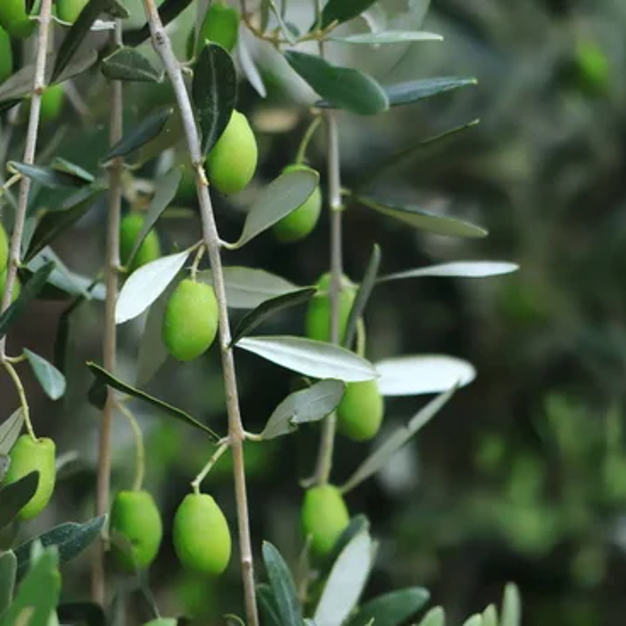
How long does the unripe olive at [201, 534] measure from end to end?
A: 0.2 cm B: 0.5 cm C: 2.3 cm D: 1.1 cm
C: 2.3 cm
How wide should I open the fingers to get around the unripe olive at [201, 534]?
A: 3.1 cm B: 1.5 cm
B: 1.5 cm
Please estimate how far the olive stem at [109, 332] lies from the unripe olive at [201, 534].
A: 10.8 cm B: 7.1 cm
B: 7.1 cm
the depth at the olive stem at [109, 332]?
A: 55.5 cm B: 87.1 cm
A: 55.5 cm
